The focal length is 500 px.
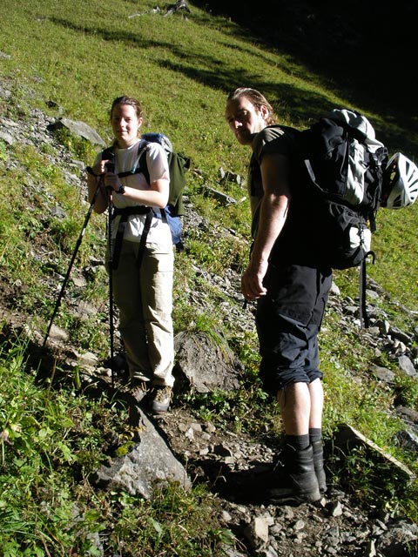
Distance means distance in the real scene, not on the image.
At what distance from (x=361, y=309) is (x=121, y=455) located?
76.4 inches

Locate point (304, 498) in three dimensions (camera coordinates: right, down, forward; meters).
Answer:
(0.60, 1.39, 3.14)

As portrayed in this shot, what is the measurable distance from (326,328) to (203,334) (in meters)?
2.76

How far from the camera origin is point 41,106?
10.6 metres

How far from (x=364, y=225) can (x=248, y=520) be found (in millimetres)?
1946

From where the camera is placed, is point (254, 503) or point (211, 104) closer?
point (254, 503)

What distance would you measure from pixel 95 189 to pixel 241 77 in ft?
69.3

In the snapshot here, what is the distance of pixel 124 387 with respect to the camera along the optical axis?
3924mm

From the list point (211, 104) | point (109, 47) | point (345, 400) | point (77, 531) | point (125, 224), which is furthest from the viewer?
point (109, 47)

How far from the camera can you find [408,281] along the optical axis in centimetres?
993

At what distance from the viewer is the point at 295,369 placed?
3.12m

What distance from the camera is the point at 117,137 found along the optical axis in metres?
3.77

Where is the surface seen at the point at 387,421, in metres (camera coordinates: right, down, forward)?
(1.75, 1.41, 4.90)

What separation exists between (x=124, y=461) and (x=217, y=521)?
2.12ft

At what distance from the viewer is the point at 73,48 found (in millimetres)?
18953

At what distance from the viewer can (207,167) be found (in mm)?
11352

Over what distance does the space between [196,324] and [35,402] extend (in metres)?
2.00

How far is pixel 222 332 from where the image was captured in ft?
16.5

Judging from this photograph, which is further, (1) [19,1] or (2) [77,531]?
(1) [19,1]

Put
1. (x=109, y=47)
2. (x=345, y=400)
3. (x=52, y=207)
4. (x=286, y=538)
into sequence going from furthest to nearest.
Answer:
1. (x=109, y=47)
2. (x=52, y=207)
3. (x=345, y=400)
4. (x=286, y=538)

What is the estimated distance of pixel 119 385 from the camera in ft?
13.0

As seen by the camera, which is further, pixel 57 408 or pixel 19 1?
pixel 19 1

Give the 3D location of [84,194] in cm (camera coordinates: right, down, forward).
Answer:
(-187, -127, 752)
